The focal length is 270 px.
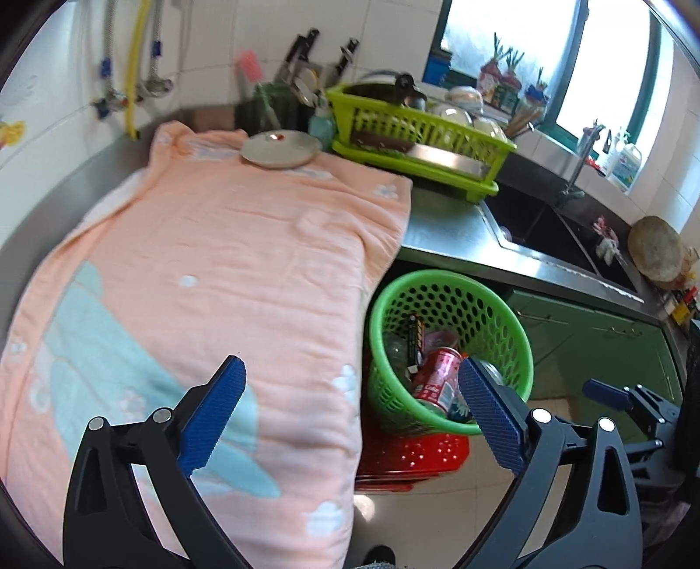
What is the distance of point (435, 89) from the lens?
0.638 m

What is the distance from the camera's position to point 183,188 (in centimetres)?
42.1

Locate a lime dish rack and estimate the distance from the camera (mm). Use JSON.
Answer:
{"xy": [415, 131], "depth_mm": 474}

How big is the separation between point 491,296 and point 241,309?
0.393 meters

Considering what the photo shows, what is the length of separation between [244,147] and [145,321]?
444 mm

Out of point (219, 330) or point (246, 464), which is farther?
point (219, 330)

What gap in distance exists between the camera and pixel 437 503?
71.6cm

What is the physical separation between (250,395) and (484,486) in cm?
110.3

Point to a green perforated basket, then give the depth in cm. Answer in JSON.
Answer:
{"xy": [450, 280], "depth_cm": 44.1}

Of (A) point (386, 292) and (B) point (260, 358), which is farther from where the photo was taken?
(A) point (386, 292)

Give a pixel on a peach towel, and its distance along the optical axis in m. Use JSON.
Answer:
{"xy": [227, 245], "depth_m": 0.343}

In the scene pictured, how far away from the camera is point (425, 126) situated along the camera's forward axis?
46.3 centimetres

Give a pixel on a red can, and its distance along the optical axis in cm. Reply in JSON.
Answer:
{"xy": [439, 372], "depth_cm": 35.0}

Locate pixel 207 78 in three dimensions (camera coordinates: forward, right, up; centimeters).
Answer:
(44.7, -35.7, 50.3)

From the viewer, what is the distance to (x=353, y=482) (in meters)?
0.209

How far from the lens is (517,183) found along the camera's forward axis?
77.7cm

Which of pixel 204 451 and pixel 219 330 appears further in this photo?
pixel 219 330

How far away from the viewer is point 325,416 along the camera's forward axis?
22.3 cm

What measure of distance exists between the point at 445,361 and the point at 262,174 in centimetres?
46.9

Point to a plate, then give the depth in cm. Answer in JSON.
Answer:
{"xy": [280, 149], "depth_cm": 55.1}

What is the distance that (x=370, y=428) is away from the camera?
478mm

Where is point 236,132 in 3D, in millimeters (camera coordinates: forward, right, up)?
(535, -277, 362)
